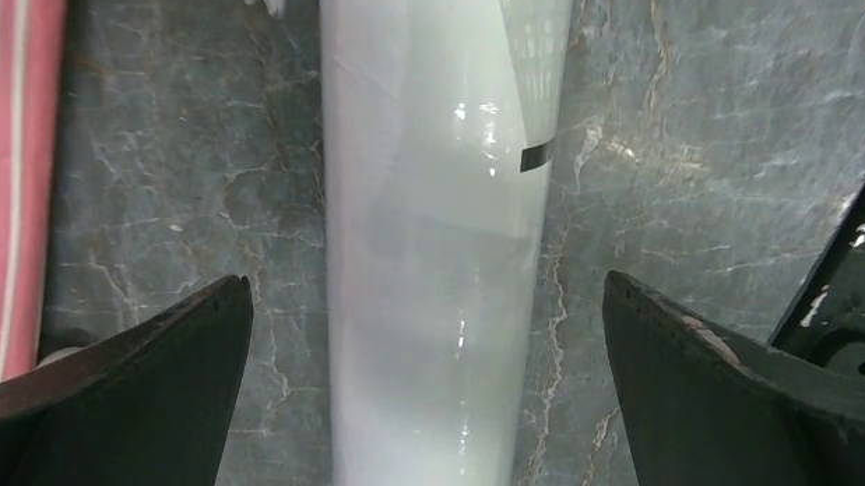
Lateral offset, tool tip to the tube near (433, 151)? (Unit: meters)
right: 0.002m
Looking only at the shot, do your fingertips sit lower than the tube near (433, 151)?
yes
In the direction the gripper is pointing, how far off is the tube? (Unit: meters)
approx. 0.026m
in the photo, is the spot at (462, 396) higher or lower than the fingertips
lower
